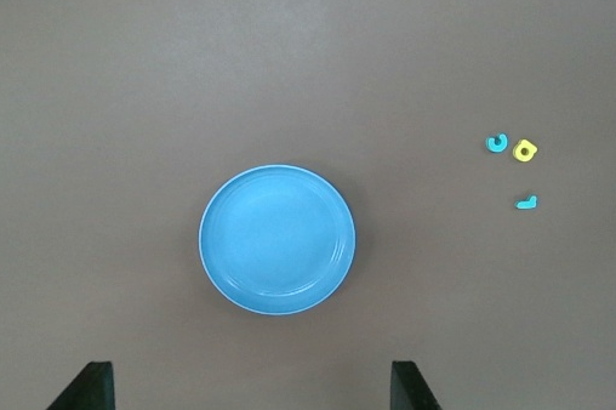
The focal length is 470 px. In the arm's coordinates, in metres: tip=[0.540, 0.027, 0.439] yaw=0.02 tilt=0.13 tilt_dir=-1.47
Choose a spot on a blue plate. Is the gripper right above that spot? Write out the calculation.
Blue plate: at (275, 229)
Going straight down, the gripper lands at: (271, 169)
Error right in the image ~ 0.003 m
Error up in the image ~ -0.082 m
Image right, in the arm's axes = (cos(yaw), sin(yaw)) = (cos(0.02), sin(0.02)) = (1.000, 0.020)
Image up, in the arm's axes = (-sin(yaw), cos(yaw)) = (-0.020, 1.000)
Move = error right * image right + error up * image up = 0.003 * (1.000, 0.020) + (-0.082) * (-0.020, 1.000) = (0.005, -0.082) m
New position = tip + move = (0.540, 0.027) + (0.005, -0.082) = (0.545, -0.055) m
Length of the move = sqrt(0.005**2 + (-0.082)**2) = 0.082 m
Lined up (within 0.02 m)? 0.082 >= 0.02, so no
